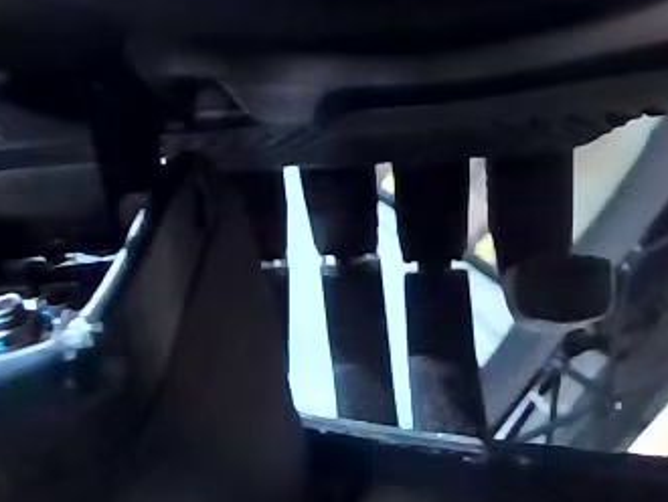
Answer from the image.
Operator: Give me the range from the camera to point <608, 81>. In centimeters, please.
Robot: 6.1cm.
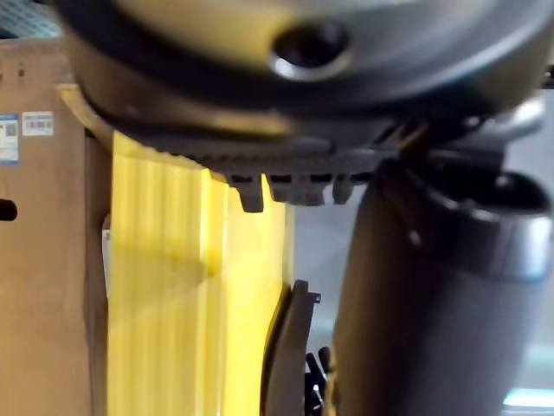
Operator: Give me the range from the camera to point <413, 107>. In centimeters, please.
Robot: 4.7cm.
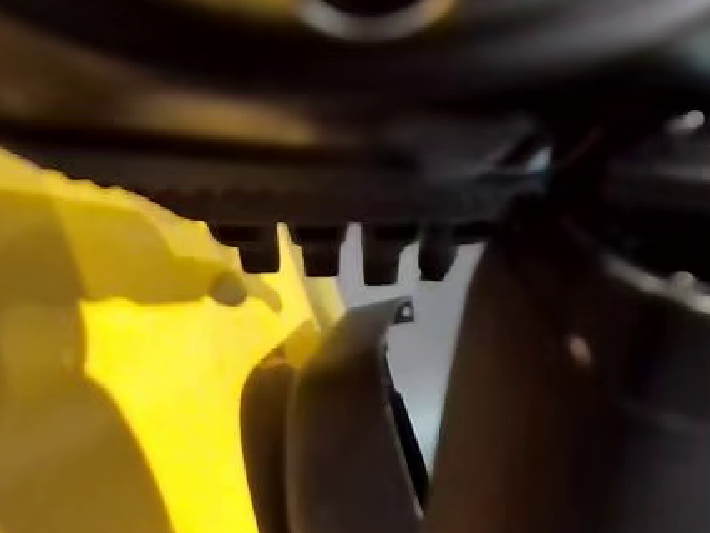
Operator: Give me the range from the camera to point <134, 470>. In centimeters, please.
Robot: 9.7cm.
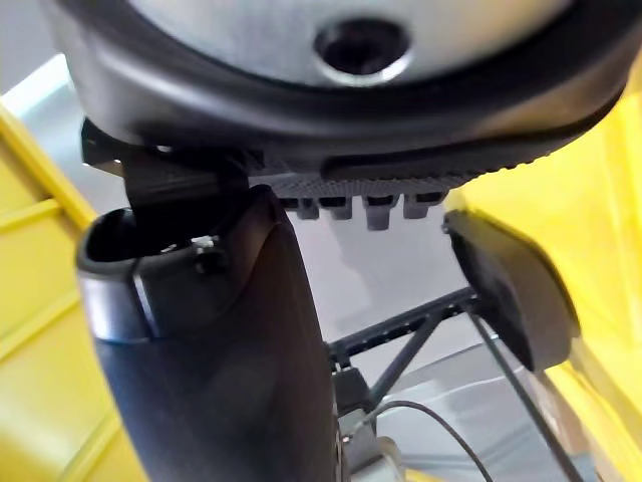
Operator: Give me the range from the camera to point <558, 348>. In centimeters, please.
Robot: 29.6cm.
